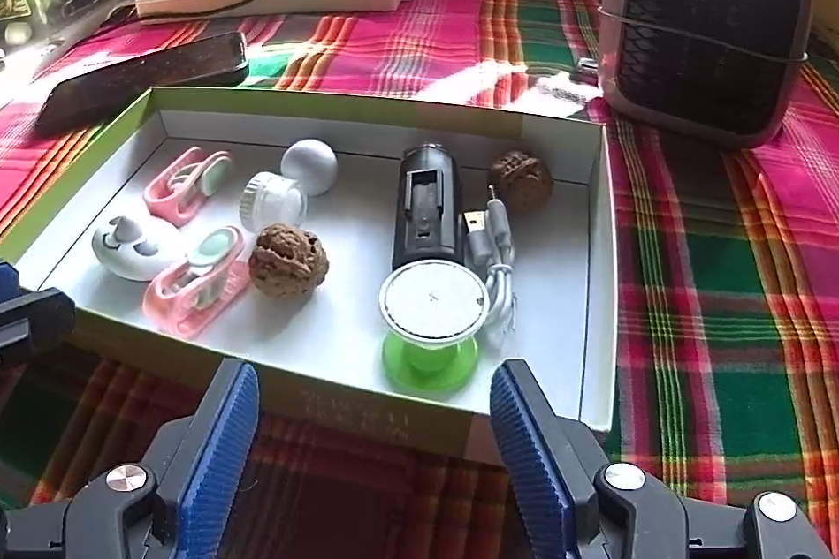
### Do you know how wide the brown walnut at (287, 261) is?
2.8 centimetres

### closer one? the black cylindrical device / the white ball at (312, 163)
the black cylindrical device

